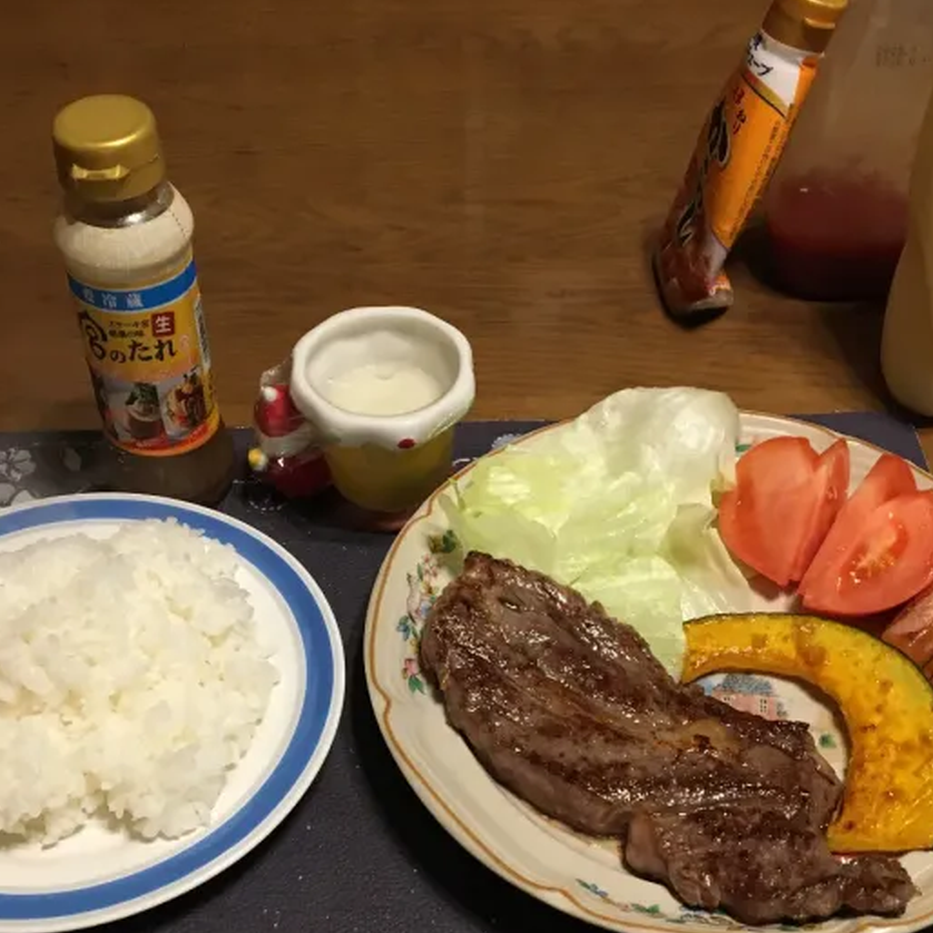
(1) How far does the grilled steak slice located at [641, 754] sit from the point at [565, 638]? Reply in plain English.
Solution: 2.2 inches or so.
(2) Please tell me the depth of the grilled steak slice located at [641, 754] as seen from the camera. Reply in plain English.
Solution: It's roughly 21.6 inches from the lens.
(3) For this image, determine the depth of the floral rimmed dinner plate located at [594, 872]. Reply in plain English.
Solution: Roughly 21.0 inches.
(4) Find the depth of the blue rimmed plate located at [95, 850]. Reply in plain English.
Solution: Looks like 21.3 inches.
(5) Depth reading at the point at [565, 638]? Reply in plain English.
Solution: Approximately 23.0 inches.
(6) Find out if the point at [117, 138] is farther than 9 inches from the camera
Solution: yes
